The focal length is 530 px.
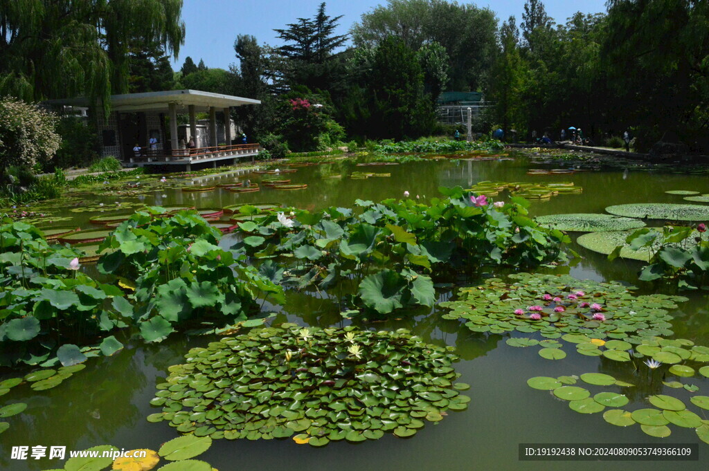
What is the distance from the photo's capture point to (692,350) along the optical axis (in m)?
3.06

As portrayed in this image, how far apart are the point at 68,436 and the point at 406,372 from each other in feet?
5.65

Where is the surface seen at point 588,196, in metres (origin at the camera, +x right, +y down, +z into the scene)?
(4.05, -0.67, 9.13)

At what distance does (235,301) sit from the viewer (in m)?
3.73

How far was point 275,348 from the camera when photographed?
10.6 feet

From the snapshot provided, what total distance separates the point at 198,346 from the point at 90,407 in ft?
2.66

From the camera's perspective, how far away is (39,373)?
314cm

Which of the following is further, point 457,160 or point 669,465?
point 457,160

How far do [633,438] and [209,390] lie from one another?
206 cm

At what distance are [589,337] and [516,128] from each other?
92.8ft

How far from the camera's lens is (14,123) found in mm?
10344

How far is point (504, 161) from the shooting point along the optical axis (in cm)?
1800

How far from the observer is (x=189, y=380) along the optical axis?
296cm

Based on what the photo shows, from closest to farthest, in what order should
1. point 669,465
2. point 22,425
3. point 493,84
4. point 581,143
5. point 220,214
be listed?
point 669,465 → point 22,425 → point 220,214 → point 581,143 → point 493,84

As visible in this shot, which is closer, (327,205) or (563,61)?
(327,205)

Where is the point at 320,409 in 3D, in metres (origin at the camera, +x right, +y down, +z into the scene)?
(-0.17, 0.85, 2.57)

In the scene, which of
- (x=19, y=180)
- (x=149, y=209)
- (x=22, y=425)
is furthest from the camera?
(x=19, y=180)

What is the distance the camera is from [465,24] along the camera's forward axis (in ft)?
147

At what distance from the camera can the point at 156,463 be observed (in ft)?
7.36

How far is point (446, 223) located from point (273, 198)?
6124 mm

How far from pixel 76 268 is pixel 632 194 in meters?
8.80

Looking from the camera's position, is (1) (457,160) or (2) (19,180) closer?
(2) (19,180)

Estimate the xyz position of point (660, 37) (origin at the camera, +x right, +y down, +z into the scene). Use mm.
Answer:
(7829, -5060, 13461)
